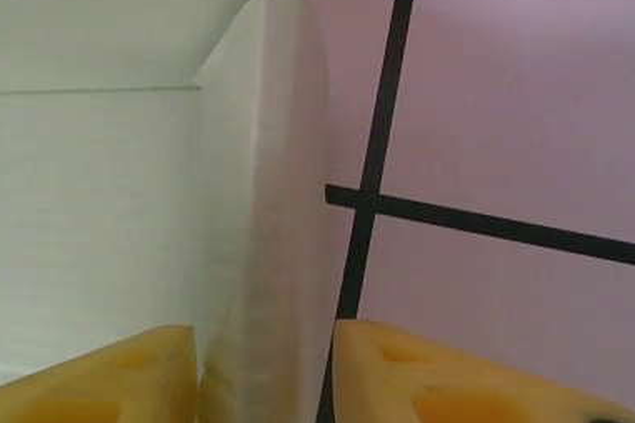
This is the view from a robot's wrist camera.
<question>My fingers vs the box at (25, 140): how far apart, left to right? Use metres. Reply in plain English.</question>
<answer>The sideways correction needed to align the end effector with the box at (25, 140) is 0.053 m left.</answer>
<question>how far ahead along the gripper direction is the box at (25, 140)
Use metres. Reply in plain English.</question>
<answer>The box at (25, 140) lies ahead of the gripper tips, along the gripper axis, by 0.063 m.</answer>
